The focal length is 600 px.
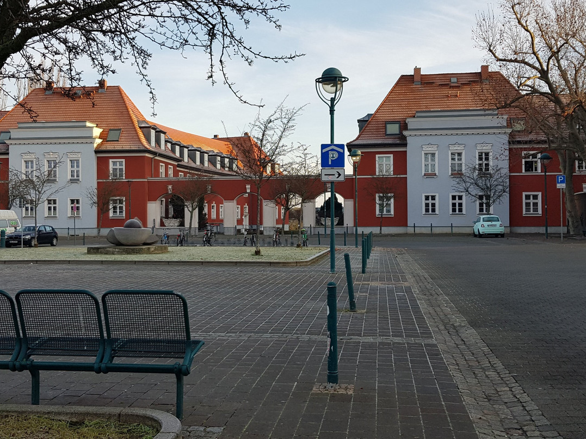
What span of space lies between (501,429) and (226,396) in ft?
7.27

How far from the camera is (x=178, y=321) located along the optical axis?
4.63 meters

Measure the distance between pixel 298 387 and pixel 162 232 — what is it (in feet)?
171

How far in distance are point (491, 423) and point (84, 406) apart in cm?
303

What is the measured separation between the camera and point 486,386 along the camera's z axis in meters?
5.59

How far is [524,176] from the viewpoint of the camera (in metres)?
51.8

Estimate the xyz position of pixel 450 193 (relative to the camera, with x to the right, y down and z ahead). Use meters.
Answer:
(13.57, -2.27, 51.59)

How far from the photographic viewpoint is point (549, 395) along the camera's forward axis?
17.2ft

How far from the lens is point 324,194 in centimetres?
5216

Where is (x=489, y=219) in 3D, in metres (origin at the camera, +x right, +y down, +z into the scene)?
(14.47, -0.02, 44.21)

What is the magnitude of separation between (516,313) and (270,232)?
44.6 m

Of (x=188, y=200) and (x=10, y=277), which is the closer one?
(x=10, y=277)

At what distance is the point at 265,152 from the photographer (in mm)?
27360

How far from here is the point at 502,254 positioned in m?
24.9

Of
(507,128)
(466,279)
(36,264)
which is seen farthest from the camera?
(507,128)

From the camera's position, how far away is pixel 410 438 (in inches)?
161

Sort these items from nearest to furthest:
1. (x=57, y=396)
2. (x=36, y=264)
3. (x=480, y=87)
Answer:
(x=57, y=396) < (x=36, y=264) < (x=480, y=87)

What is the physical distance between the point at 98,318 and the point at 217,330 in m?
3.75

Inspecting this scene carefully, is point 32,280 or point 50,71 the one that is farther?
point 32,280

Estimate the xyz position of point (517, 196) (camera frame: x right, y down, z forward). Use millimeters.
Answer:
(19369, -1952, 51835)

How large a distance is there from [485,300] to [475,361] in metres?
5.00

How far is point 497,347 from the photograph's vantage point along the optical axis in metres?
7.22

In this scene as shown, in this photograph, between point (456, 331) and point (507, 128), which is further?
point (507, 128)
